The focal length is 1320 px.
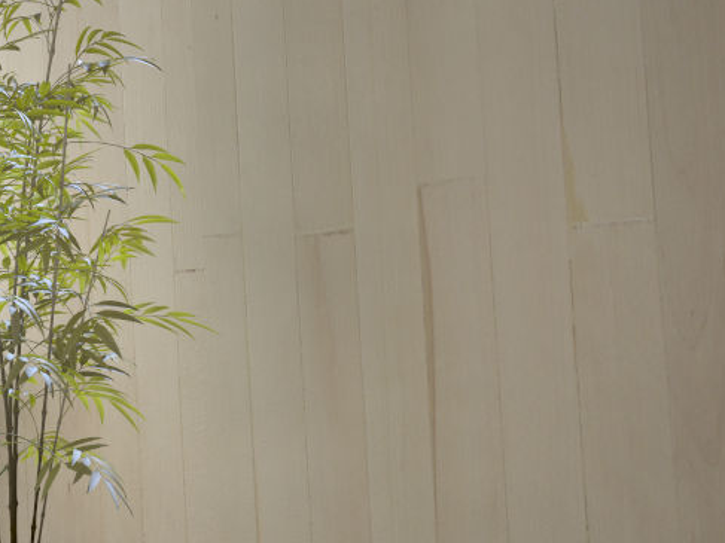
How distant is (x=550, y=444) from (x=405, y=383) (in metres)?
0.37

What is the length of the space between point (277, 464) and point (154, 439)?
1.52ft

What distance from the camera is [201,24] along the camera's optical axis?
3.23m

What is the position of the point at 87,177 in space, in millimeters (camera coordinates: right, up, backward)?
(-755, 257, -3568)

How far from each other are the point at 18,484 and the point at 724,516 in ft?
7.29

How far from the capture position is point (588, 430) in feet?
8.20

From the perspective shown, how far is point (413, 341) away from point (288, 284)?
0.39 m

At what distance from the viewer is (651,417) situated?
241 cm

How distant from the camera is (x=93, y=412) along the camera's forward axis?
3.56 metres

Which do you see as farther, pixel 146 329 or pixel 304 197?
pixel 146 329

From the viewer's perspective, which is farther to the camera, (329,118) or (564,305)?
(329,118)

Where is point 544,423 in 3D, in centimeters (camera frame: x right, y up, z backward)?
(35, -29, -257)

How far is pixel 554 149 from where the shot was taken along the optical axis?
100.0 inches

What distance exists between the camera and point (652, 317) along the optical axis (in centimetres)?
240

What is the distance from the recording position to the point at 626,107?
243cm

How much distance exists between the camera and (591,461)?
2.50 meters

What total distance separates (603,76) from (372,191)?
1.98 feet

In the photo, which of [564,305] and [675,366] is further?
[564,305]

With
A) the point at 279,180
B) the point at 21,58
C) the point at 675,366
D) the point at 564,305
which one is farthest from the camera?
the point at 21,58

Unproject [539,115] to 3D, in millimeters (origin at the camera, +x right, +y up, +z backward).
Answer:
(339, 301, -2560)

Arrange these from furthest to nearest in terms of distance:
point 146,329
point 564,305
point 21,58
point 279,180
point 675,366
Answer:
point 21,58 > point 146,329 > point 279,180 > point 564,305 > point 675,366

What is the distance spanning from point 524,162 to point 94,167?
1420 mm

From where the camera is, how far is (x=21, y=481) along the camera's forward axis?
12.5ft
